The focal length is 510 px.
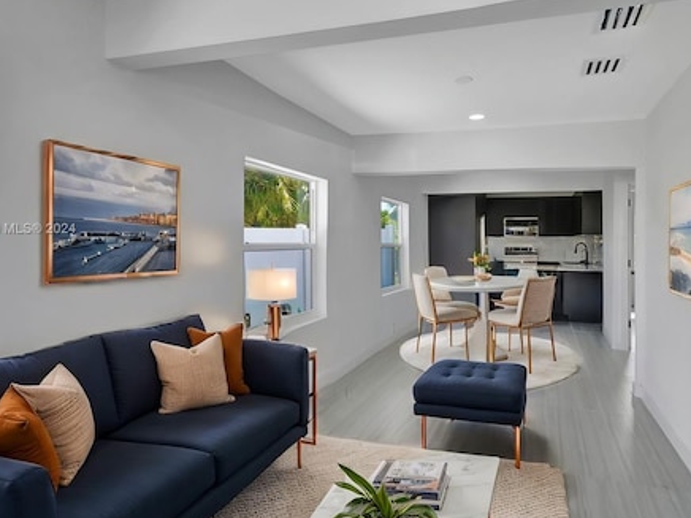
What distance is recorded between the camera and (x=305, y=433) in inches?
120

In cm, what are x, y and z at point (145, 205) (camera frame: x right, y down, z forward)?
(-112, -31, 293)

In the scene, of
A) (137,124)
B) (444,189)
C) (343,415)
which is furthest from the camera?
(444,189)

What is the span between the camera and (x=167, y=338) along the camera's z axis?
9.52 ft

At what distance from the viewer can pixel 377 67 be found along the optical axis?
10.9 ft

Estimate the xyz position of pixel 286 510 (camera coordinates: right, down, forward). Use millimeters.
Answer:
(-290, 1264, 2662)

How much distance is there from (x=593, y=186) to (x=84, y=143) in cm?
678

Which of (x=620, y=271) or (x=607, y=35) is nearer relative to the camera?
(x=607, y=35)

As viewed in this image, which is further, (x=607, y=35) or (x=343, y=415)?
(x=343, y=415)

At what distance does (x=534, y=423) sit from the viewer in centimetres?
378

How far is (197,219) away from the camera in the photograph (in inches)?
132

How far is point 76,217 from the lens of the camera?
8.43ft

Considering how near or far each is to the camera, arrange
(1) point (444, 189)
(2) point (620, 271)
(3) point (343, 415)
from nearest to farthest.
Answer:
(3) point (343, 415), (2) point (620, 271), (1) point (444, 189)

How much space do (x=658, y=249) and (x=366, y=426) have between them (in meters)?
2.64

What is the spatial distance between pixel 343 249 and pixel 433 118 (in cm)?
165

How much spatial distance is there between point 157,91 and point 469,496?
2671 mm

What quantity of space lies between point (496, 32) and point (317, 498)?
270cm

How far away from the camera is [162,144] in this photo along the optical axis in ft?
9.99

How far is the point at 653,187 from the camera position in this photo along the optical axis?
12.9ft

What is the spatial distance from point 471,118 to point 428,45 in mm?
1749

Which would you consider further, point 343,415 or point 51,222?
point 343,415

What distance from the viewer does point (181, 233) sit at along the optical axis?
126 inches

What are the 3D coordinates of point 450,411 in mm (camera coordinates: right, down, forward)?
(677, 960, 3238)
